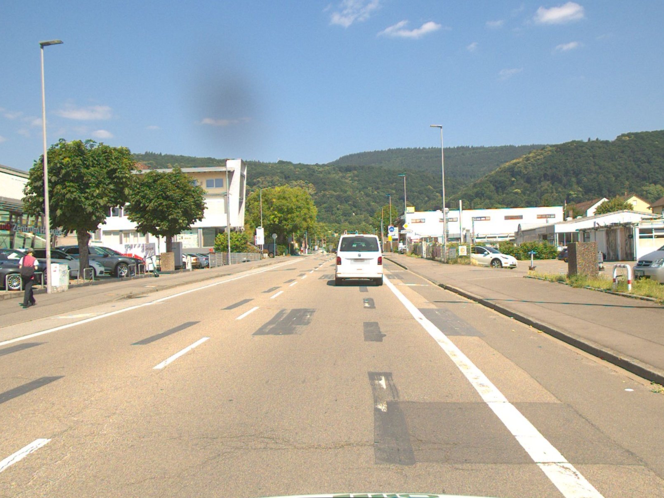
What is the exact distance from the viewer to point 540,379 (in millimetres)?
7808

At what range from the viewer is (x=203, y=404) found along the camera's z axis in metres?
6.66

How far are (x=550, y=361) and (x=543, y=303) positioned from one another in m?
7.22

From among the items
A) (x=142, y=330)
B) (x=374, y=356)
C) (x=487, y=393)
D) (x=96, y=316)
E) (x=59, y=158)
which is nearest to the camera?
(x=487, y=393)

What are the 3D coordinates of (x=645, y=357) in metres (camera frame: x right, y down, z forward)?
(3.97, 1.31, 8.38)

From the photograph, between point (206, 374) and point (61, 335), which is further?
point (61, 335)

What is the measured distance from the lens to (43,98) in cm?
2555

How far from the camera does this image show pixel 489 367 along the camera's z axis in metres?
8.46

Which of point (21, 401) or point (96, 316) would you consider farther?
point (96, 316)

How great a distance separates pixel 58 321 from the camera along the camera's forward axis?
17706 mm

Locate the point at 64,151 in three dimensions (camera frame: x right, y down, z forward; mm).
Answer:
(-11910, -4141, 30209)

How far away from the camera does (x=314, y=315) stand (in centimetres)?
1512

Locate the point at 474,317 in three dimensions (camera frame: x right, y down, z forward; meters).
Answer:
(3.11, 1.44, 14.63)

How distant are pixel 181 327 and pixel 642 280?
1155cm

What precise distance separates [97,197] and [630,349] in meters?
25.5

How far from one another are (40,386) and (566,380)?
6.21 m

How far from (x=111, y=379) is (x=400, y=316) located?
8.19 meters

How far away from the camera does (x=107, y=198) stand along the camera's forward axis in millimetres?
31284

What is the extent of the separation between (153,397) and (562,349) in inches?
240

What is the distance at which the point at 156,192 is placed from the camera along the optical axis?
1741 inches

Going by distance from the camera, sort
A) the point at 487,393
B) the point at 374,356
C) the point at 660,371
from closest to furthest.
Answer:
the point at 487,393 → the point at 660,371 → the point at 374,356

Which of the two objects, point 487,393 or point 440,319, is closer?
point 487,393

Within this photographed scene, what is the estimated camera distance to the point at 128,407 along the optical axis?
262 inches
